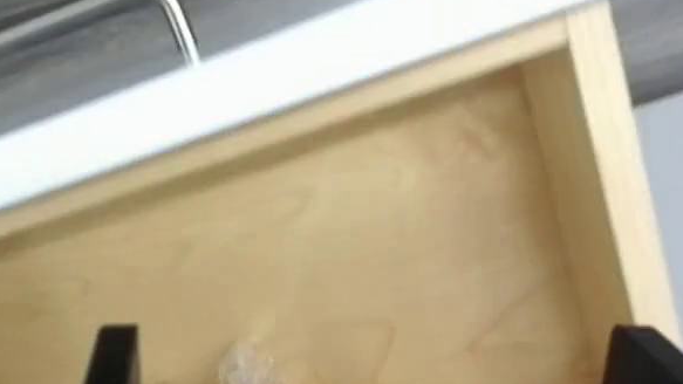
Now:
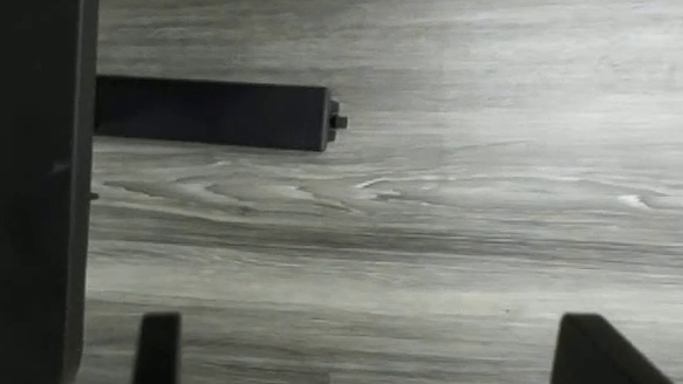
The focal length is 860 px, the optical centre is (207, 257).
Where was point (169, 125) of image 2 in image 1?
out of view
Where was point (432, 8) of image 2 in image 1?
out of view
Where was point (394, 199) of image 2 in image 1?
out of view
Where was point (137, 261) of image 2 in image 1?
[38, 63]
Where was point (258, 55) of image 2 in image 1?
out of view
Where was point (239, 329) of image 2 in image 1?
hidden
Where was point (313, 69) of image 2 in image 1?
out of view
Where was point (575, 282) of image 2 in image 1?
out of view
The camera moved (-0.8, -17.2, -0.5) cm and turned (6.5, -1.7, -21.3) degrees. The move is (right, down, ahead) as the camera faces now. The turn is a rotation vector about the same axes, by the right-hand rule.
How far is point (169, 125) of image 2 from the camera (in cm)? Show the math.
Same point in image 1: out of view, so can't triangulate
Estimated depth ≈ 101.8 cm
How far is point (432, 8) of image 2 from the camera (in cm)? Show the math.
Same point in image 1: out of view, so can't triangulate
Estimated depth ≈ 93.5 cm
